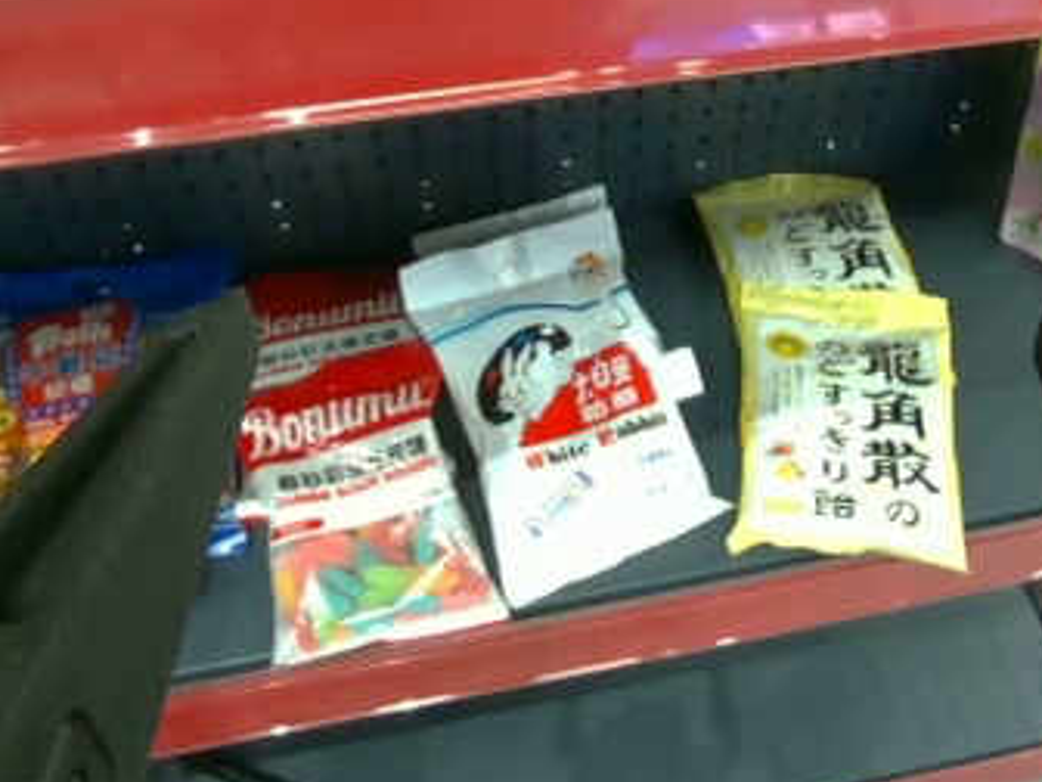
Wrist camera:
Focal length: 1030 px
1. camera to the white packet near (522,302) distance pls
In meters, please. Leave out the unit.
0.625
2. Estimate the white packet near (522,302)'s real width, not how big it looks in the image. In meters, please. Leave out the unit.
0.118
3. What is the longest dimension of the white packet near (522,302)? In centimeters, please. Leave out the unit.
20.7
